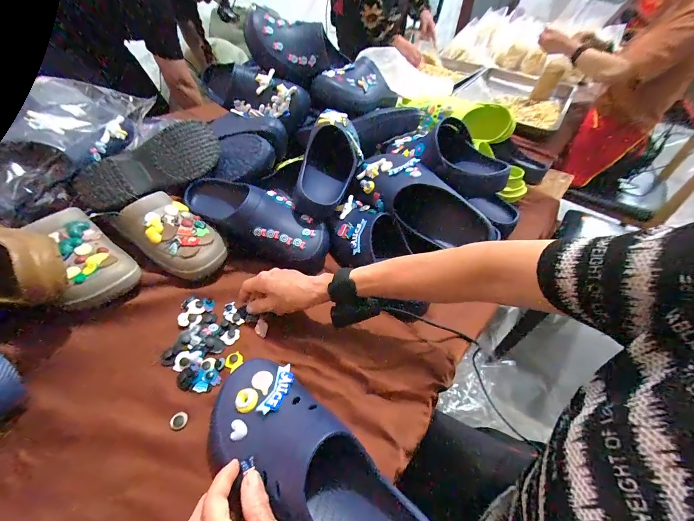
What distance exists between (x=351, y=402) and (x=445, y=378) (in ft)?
0.458

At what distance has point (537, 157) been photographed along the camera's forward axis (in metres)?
0.951

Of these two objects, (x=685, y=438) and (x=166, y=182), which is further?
(x=166, y=182)

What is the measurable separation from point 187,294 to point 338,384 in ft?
0.968

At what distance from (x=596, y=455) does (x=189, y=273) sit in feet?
1.732

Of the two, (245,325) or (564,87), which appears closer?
(245,325)

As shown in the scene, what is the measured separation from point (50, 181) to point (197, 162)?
223 millimetres

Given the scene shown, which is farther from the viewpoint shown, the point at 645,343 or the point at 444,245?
the point at 444,245

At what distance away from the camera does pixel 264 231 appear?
504mm

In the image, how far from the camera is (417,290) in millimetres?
362

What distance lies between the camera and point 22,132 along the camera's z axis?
0.470m

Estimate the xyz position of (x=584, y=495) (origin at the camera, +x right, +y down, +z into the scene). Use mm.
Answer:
(152, 149, 190)

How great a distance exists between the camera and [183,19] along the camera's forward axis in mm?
1122

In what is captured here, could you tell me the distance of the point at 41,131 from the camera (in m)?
0.480

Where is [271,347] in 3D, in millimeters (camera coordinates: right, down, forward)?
(-112, 129, 441)

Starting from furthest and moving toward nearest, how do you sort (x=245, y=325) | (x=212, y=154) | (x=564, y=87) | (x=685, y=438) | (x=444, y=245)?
(x=564, y=87)
(x=212, y=154)
(x=444, y=245)
(x=245, y=325)
(x=685, y=438)

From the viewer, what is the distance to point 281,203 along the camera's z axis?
541mm

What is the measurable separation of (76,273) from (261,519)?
16.89 inches

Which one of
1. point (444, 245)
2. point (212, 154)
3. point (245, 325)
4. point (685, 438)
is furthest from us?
point (212, 154)

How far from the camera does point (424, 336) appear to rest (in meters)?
0.467

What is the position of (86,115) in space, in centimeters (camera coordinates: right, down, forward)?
(-46.5, -25.9, 53.3)

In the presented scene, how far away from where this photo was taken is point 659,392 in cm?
17.7

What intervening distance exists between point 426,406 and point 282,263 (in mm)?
324
